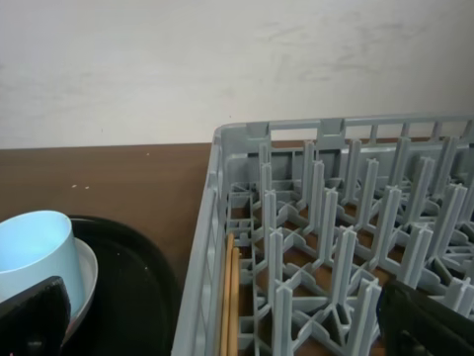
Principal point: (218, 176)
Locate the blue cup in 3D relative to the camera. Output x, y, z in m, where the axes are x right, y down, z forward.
(-0.173, 0.066, 0.284)

